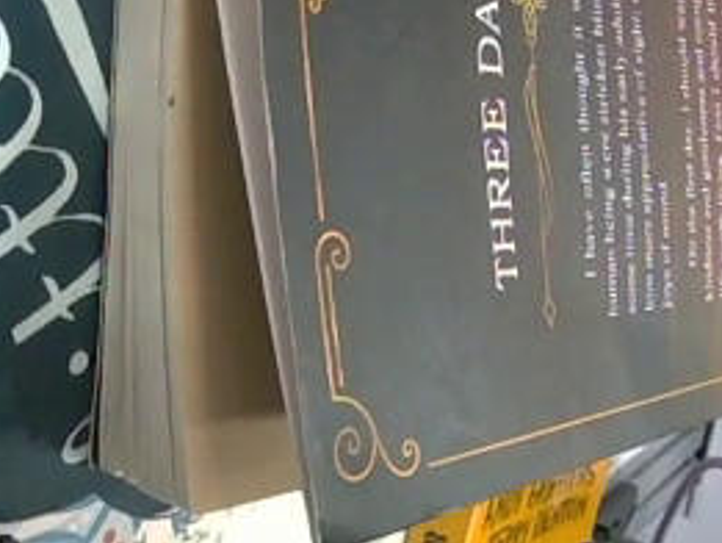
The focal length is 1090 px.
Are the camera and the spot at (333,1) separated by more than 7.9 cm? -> yes
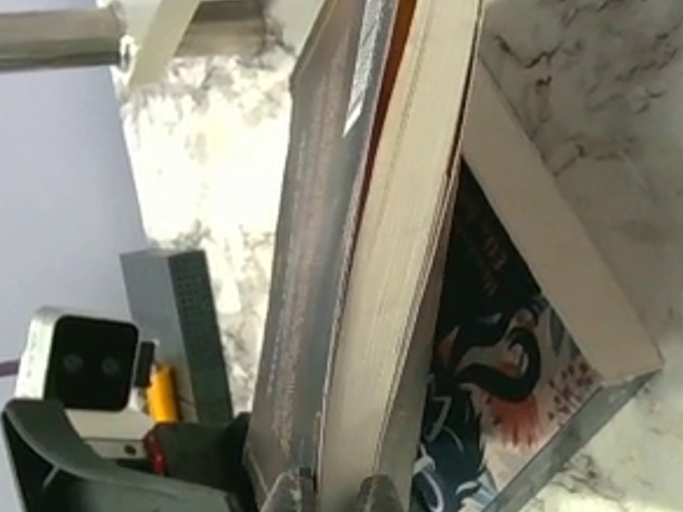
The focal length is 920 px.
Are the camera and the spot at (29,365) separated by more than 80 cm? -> no
